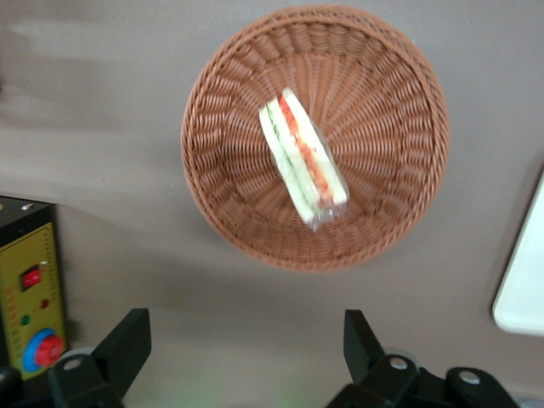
From the camera's view, which way, left or right, would the gripper need to slide to meet the sandwich?
right
Dragging the mouse pointer from the red button seen at (44, 303) to the sandwich in this image, which way would it move, right or left?
right
